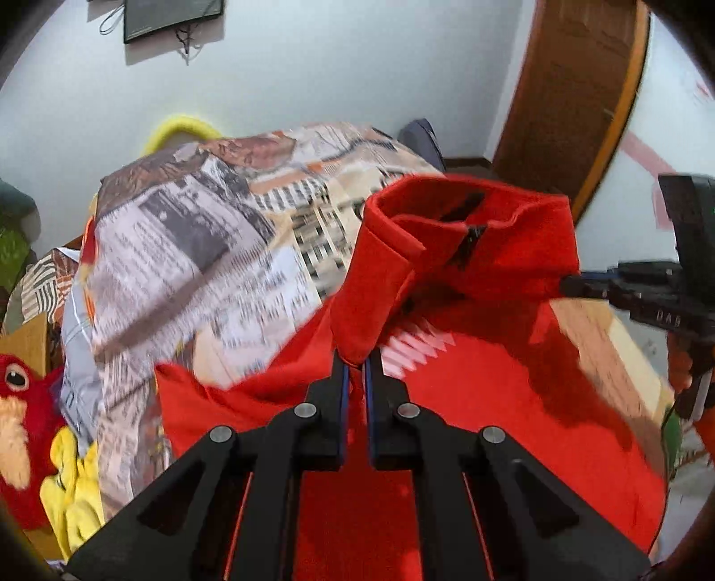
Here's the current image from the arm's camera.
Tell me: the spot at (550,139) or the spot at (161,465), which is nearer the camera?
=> The spot at (161,465).
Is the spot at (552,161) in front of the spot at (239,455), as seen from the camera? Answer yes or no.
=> No.
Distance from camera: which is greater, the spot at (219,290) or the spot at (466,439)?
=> The spot at (219,290).
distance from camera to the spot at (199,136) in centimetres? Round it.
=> 82 cm.
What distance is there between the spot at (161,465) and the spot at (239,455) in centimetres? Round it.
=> 28 cm.
